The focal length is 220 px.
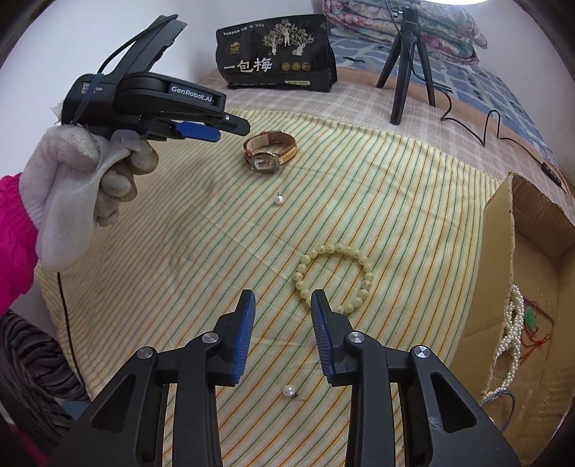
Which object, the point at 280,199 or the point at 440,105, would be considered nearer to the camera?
the point at 280,199

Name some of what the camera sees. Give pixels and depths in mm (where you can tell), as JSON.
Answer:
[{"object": "box", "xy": [532, 273]}, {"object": "black bag", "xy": [277, 61], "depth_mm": 308}, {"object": "pearl string", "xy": [512, 331]}, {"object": "beads", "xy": [336, 280], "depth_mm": 168}]

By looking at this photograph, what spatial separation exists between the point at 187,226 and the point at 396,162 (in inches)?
9.39

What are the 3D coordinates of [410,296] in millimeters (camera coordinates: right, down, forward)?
(100, 45, 148)

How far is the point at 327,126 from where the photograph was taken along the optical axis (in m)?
0.264

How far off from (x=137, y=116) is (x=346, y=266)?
204 millimetres

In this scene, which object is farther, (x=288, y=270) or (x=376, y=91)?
(x=376, y=91)

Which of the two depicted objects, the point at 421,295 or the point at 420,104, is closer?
the point at 421,295

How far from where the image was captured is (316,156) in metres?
0.236

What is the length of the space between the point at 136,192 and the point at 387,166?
24.6 centimetres

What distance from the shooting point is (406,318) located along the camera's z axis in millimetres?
141

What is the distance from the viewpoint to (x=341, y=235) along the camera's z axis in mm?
184

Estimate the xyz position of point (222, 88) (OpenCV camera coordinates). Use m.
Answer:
(-0.136, -0.337, 0.401)

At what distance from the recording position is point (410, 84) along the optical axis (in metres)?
0.325

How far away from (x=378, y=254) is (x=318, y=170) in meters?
0.111

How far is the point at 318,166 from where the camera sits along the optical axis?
0.229 m

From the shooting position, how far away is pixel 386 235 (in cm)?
17.7

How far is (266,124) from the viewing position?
0.285 m
